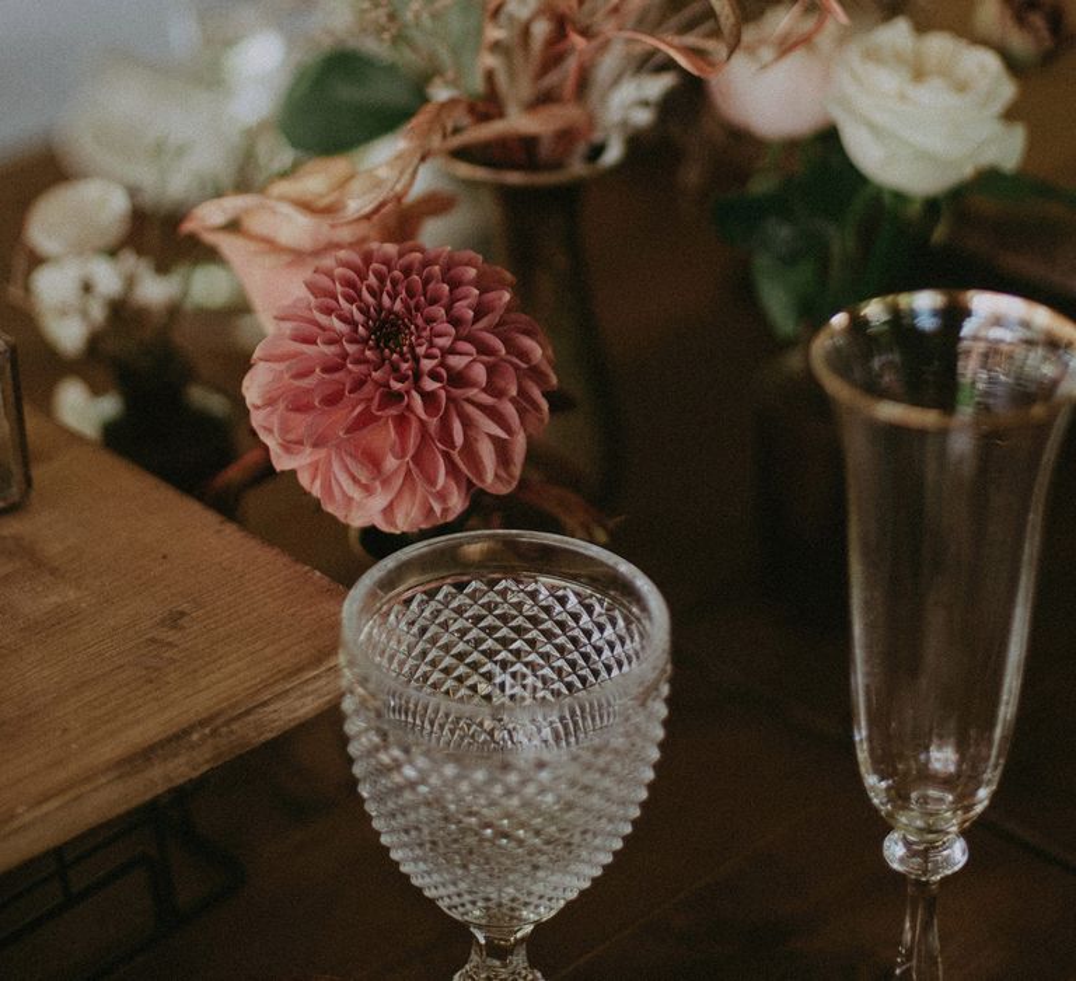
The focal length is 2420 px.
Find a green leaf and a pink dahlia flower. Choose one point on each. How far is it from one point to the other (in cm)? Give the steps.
Green leaf: at (346, 103), depth ≈ 94.6 cm
Pink dahlia flower: at (402, 386), depth ≈ 75.9 cm
Offset in the image plane ≈ 12.3 cm
Depth offset = 94.6 - 75.9 = 18.7 cm
Total distance = √(offset in the image plane² + depth offset²) = √(12.3² + 18.7²) = 22.4 cm
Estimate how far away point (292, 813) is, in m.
0.898
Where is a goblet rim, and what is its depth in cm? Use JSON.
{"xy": [530, 709], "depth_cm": 68.0}
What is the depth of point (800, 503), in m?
1.004
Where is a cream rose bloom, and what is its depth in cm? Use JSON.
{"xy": [922, 108], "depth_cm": 89.5}
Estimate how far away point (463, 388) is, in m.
0.764
